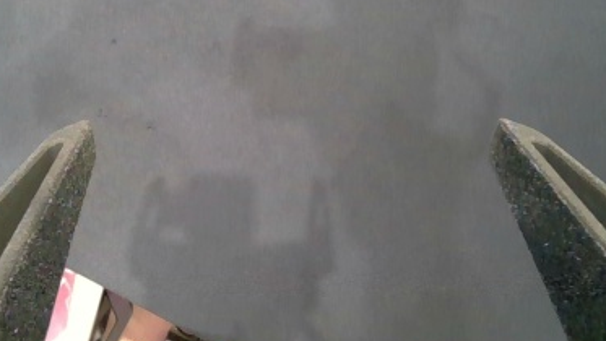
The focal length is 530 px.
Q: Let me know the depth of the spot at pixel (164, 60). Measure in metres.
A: 0.329 m
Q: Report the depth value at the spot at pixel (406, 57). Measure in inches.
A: 14.0 in
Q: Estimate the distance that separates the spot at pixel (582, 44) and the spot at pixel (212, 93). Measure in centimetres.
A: 25.2 cm
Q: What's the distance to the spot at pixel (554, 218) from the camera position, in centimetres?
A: 10.4 cm
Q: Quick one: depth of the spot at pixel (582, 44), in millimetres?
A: 375 mm
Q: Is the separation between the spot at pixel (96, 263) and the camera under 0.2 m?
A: no
